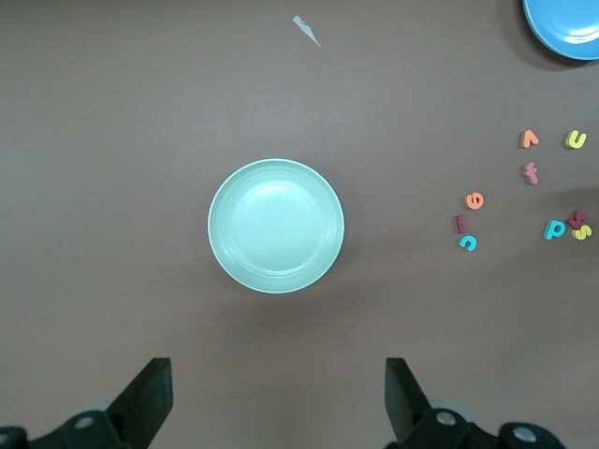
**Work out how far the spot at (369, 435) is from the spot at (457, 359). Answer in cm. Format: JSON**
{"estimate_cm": 19.5}

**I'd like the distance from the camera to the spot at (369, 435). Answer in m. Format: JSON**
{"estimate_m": 0.605}

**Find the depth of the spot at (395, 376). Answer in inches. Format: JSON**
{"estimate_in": 5.2}

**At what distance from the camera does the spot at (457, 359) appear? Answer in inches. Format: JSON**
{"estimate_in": 23.3}

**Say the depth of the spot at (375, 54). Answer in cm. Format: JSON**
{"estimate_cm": 52.4}

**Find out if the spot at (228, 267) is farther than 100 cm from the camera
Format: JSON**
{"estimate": false}

